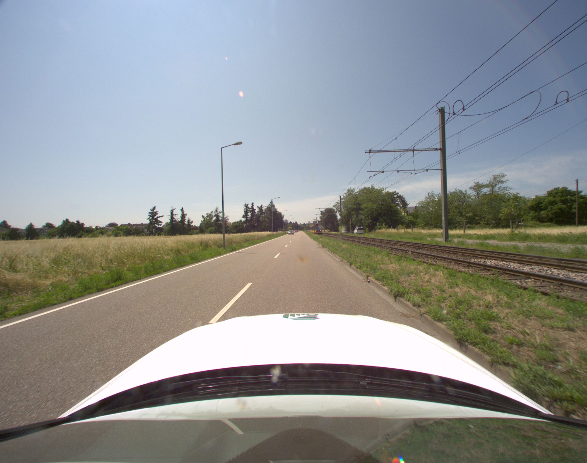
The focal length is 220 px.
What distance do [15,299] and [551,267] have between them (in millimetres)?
15038

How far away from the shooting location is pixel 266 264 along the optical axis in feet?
33.1

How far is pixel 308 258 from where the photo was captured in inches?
465

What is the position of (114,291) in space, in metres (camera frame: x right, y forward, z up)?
(-4.81, 5.75, -1.60)

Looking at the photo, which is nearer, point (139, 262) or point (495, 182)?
point (139, 262)

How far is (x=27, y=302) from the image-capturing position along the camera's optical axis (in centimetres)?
473

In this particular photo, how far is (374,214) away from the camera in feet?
189

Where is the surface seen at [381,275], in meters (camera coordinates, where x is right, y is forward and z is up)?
(2.28, 5.96, -1.22)

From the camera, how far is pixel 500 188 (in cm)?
5426

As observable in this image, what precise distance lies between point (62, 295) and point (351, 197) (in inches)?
2709

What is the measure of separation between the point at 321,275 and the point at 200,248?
11.5 m

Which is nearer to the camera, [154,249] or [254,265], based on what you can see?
[254,265]

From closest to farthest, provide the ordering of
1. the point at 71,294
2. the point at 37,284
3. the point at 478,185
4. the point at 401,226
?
the point at 71,294, the point at 37,284, the point at 401,226, the point at 478,185

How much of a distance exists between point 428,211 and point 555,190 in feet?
114

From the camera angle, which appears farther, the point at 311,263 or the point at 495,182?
the point at 495,182

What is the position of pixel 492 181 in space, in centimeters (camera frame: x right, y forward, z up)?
(4761, 5359, 1176)

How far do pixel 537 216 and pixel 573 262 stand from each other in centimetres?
7437

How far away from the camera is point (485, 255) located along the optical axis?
10133 mm

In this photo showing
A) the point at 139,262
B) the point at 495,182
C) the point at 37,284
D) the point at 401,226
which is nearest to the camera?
the point at 37,284

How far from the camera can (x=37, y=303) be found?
4655mm

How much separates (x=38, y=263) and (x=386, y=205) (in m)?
60.5

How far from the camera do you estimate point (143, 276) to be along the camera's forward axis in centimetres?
752

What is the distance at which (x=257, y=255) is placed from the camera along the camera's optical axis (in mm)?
13928
